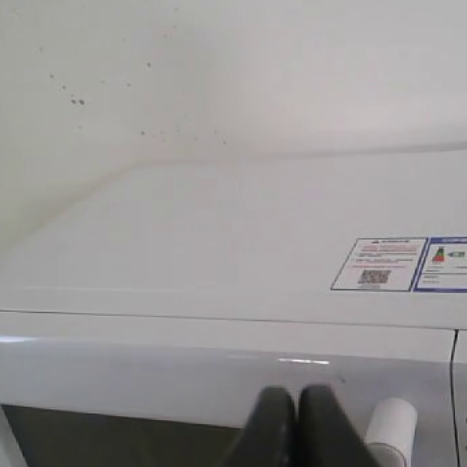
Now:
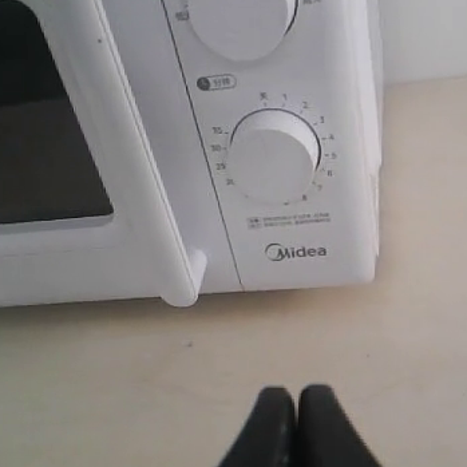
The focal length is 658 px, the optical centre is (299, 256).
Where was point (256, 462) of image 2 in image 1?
on the gripper
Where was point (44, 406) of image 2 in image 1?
out of view
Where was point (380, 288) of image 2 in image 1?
out of view
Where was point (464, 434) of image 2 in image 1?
out of view
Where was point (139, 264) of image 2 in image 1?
out of view
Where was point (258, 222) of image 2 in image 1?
out of view
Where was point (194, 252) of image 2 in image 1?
out of view
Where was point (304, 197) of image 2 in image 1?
out of view
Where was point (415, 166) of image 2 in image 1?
out of view
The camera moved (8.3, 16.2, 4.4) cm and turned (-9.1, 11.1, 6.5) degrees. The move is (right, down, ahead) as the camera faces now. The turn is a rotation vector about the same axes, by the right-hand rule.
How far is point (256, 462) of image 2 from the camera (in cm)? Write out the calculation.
Same point in image 1: it moves with the camera, so can't triangulate
Depth ≈ 8.9 cm
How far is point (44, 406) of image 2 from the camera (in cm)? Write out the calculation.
Same point in image 1: out of view, so can't triangulate
Depth ≈ 37.9 cm
